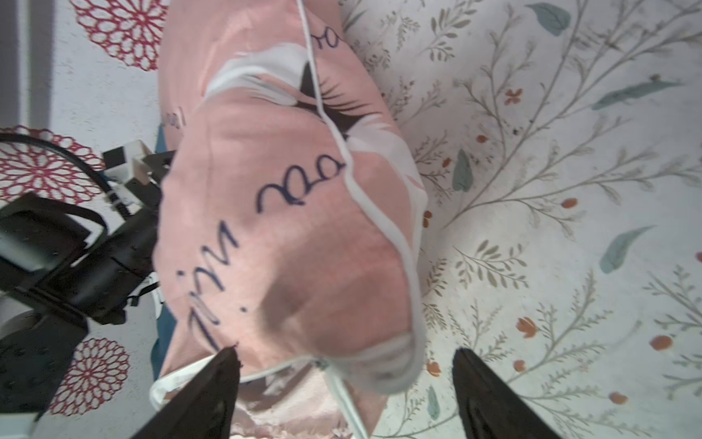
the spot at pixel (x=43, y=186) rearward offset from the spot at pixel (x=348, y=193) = 452 millimetres.
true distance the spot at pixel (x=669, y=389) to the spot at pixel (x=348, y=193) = 188 millimetres.
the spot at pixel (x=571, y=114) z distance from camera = 174 millimetres.
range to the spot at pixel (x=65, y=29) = 410 millimetres.
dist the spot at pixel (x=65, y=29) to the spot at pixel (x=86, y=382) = 750 millimetres.
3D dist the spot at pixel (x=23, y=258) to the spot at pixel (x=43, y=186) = 531 millimetres.
